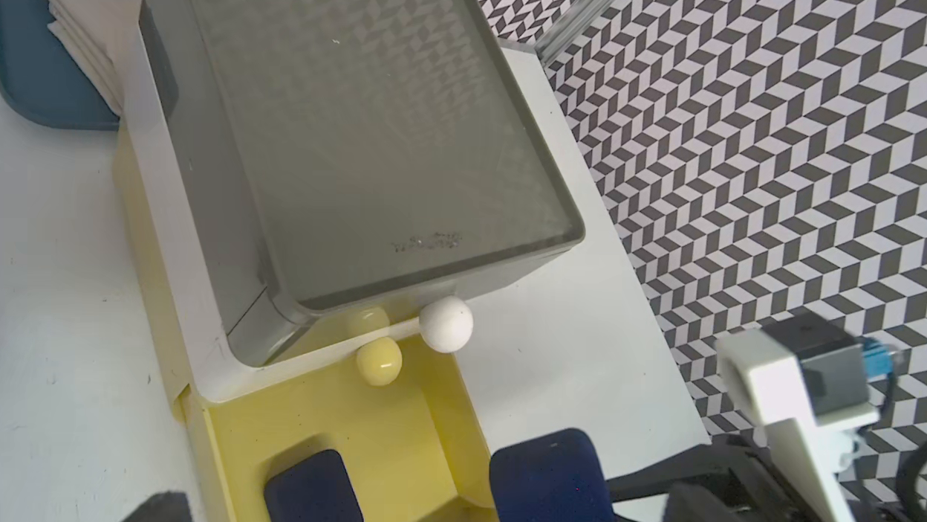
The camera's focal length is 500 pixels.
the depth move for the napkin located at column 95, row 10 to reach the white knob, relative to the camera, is closer
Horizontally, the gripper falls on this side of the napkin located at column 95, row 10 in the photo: right
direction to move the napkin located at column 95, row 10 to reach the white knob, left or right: right
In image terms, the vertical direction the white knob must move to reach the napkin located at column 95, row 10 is up.
